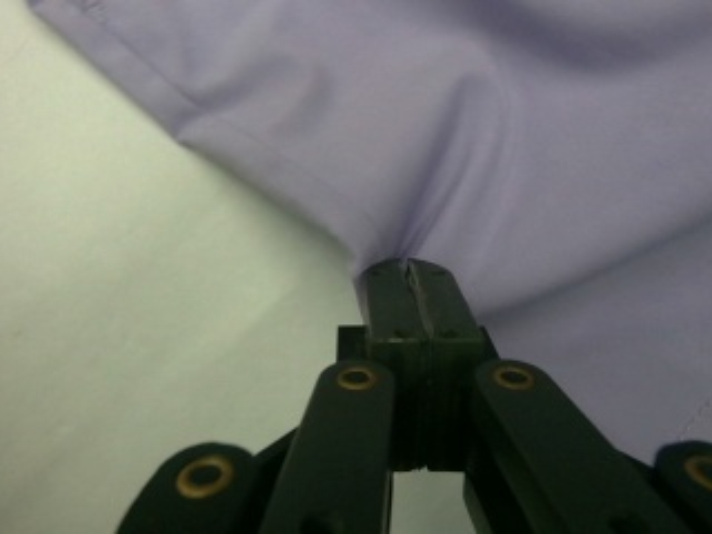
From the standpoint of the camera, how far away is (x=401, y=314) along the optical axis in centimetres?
8.6

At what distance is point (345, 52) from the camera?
126 mm

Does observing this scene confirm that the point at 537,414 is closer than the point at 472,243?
Yes

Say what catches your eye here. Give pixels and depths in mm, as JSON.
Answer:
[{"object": "shorts", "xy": [584, 143], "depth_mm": 117}]

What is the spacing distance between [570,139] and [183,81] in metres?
0.107

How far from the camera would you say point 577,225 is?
10.8 cm

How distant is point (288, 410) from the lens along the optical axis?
11.9cm

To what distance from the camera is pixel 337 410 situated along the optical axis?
65mm

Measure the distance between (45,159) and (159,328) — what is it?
62mm

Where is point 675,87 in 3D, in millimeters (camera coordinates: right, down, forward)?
(82, -46, 121)

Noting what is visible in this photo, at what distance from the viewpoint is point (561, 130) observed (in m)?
0.119

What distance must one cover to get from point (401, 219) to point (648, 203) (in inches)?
2.23

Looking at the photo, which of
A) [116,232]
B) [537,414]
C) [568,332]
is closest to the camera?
[537,414]

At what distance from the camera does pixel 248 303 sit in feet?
0.409

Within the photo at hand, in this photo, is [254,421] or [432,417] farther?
[254,421]

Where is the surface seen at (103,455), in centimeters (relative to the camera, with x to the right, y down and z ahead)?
(-6.3, 4.7, 12.1)

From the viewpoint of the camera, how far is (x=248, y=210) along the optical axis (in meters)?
0.130

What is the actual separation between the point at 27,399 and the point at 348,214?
0.096 m
